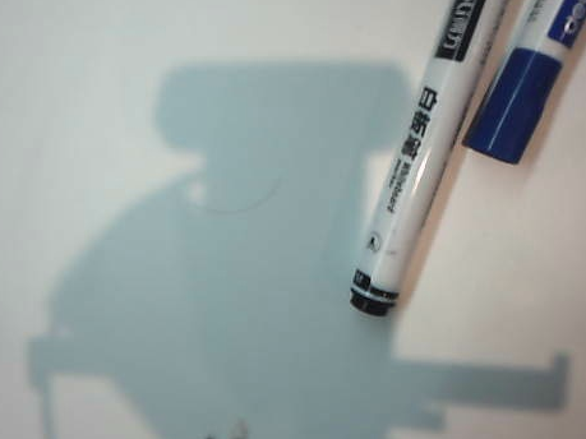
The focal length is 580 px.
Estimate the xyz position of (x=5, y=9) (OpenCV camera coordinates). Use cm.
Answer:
(-10.2, -7.5, 20.6)

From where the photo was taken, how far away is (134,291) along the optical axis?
0.692 ft

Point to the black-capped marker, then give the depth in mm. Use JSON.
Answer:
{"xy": [427, 126], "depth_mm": 173}

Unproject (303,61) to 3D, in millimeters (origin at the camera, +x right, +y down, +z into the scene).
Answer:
(3, -52, 191)

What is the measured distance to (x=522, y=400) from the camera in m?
0.19

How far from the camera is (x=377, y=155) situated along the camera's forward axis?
7.51 inches

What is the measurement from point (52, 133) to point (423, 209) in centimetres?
13.3

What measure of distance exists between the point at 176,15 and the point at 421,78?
8.4 centimetres

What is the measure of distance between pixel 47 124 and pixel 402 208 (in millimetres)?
130

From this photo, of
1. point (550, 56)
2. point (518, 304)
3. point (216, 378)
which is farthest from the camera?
point (216, 378)

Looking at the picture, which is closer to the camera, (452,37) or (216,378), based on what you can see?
(452,37)

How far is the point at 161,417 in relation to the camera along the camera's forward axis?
0.705 ft

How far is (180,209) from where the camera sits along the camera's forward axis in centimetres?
20.4

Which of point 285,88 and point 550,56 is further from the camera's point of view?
point 285,88

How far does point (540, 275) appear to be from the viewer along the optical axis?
0.19 meters

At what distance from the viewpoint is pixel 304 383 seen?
0.669 ft

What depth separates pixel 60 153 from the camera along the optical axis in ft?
0.69

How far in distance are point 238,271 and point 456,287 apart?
2.91 inches
